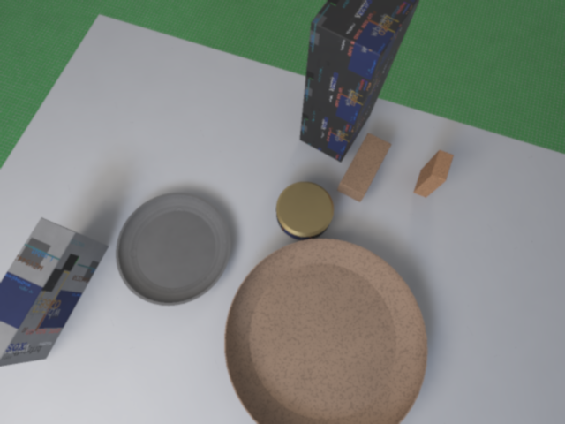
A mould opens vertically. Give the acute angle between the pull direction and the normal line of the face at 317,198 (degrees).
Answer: 0
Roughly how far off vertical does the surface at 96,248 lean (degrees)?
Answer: 0
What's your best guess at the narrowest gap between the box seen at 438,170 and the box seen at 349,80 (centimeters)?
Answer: 11.5
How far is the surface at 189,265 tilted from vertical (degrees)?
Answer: 90
